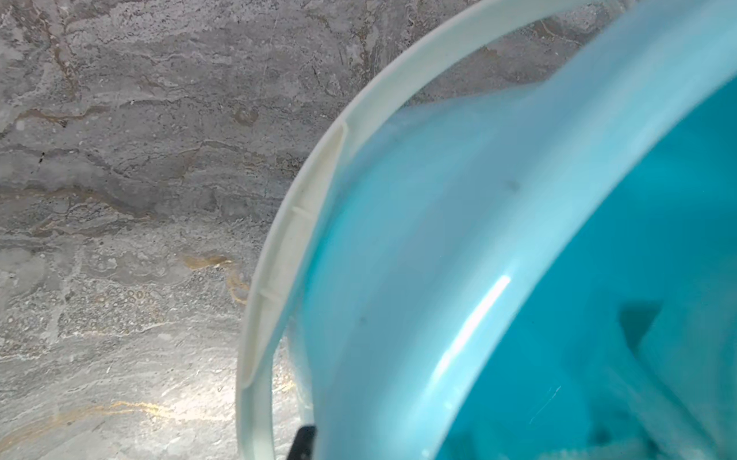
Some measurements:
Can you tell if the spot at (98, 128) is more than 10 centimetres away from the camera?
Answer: yep
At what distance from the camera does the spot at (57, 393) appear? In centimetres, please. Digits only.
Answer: 19.9
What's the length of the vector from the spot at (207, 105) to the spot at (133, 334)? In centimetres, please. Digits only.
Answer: 13.0
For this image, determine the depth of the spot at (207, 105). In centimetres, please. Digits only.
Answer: 22.3
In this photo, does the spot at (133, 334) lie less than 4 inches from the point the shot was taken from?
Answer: nope
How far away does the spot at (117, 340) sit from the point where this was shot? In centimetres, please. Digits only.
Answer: 20.8
